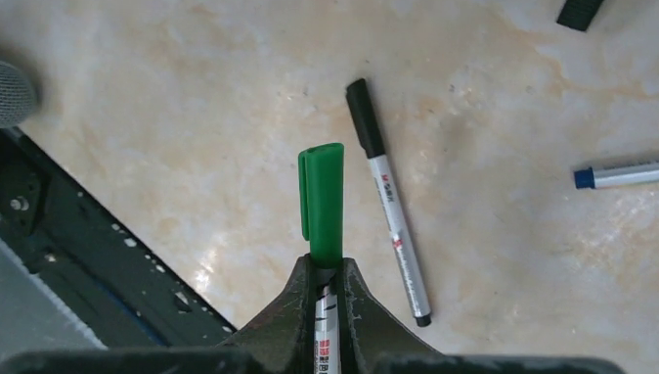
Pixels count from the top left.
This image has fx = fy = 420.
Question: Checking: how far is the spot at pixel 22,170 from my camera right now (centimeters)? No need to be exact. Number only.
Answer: 37

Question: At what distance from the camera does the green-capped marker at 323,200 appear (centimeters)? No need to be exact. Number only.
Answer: 13

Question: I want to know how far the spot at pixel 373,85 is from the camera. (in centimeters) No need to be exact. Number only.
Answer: 23

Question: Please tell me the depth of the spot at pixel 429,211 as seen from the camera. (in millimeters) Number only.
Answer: 230

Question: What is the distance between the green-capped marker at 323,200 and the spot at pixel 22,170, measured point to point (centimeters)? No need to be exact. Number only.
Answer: 36

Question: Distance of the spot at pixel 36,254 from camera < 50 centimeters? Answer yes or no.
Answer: Yes.

